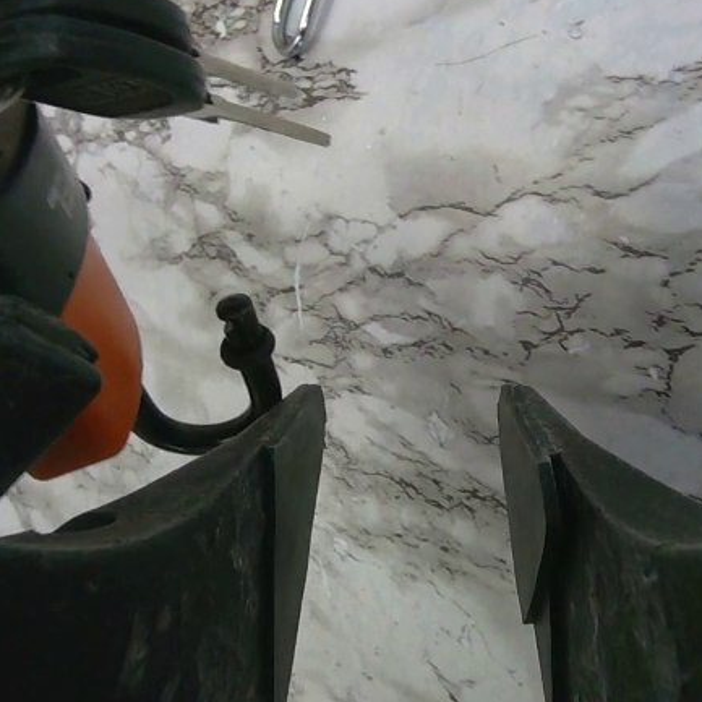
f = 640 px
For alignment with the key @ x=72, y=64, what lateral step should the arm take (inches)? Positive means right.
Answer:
-1.3
